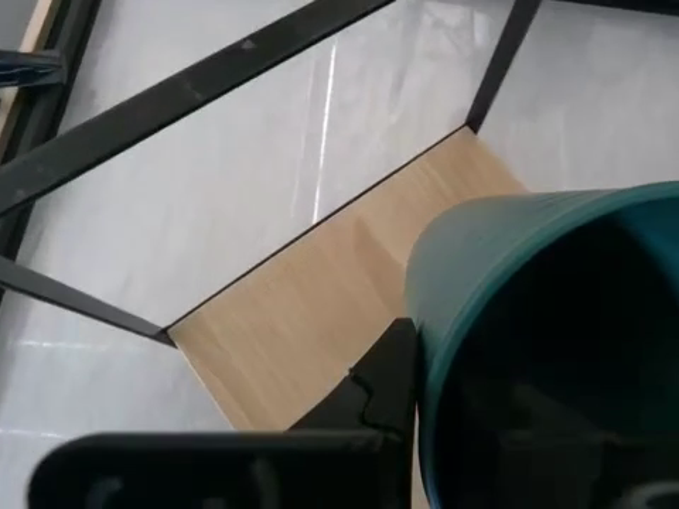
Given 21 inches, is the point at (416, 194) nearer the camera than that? Yes.
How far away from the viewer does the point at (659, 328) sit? 4.9 inches.
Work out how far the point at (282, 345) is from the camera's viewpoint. 9.1 inches.
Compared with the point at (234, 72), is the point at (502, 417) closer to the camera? Yes.
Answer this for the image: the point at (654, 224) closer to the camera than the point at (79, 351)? Yes.
